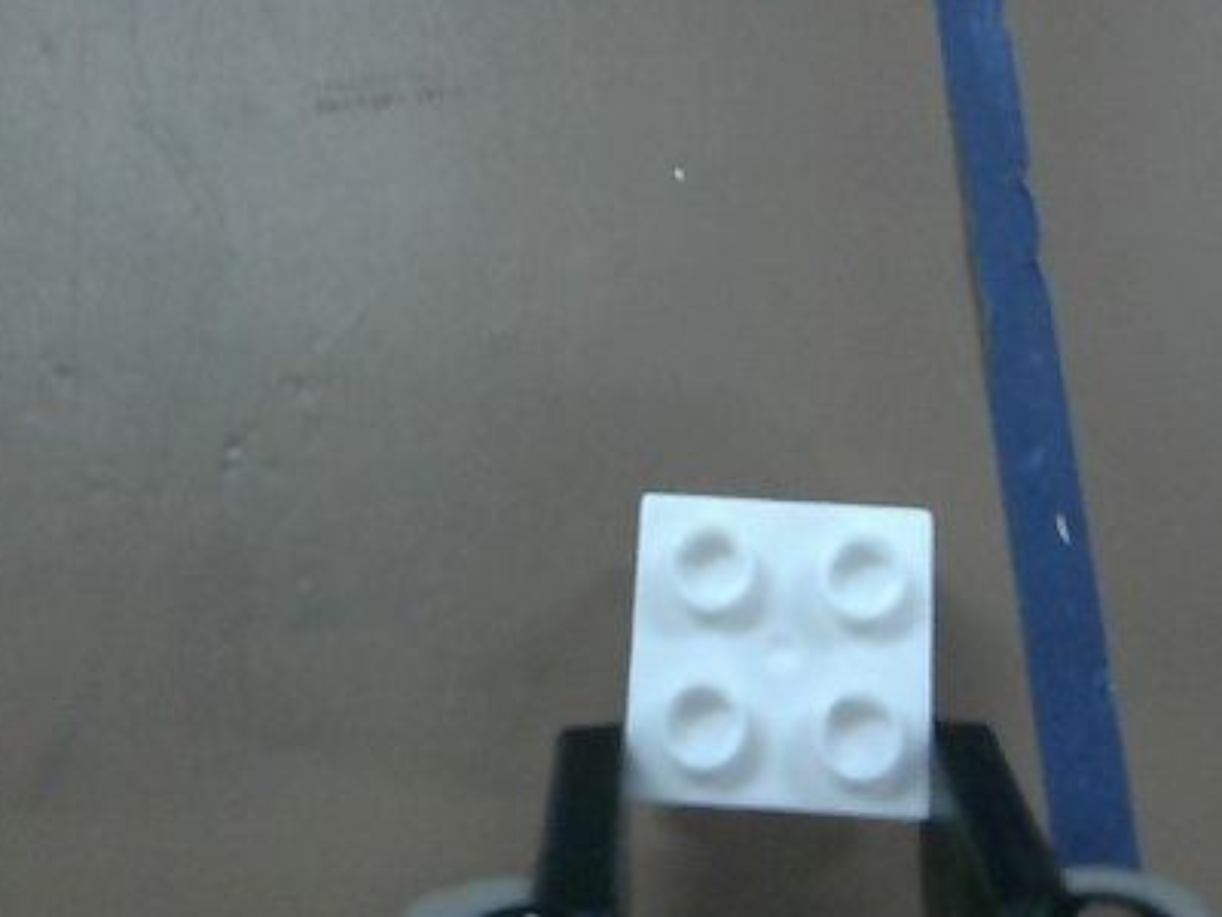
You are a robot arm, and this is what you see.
Operator: Grasp planning: width of the block, in centimeters? Round it. Reply in plain English.
Robot: Approximately 3 centimeters.
Operator: At what distance from the camera does the block appear, in centimeters? Round it. Reply in plain English.
Robot: Looks like 15 centimeters.
